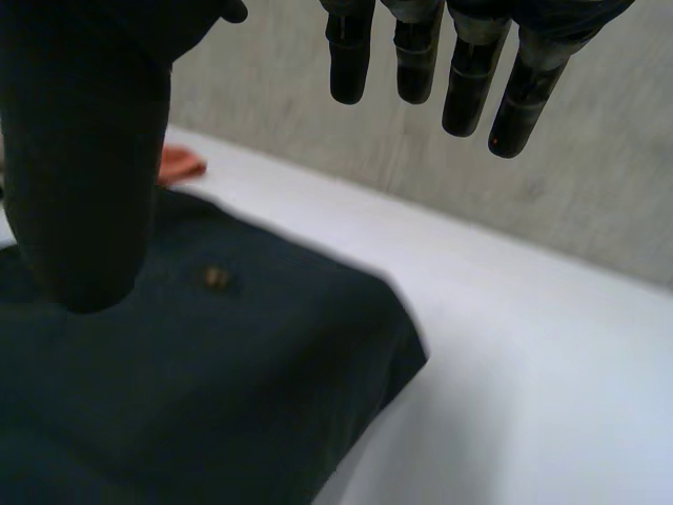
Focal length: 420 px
(1) What's the camera's distance to point column 269, row 146? Measure in m. Just the number.
Solution: 0.774
(2) What's the range from the camera to point column 292, row 25? Measure in m. Just the number.
Solution: 0.678
(3) What's the depth of point column 308, row 153 in this frame? Measure in m. Just the number.
Solution: 0.731
(4) i need the depth for point column 504, row 274
Measure in m. Just the number.
Solution: 0.460
(5) Could you check if point column 427, row 316 is closer to the camera than 0.23 meters?
Solution: no
(6) Let me know the depth of point column 287, row 221. Measure in m. Just the number.
Solution: 0.484
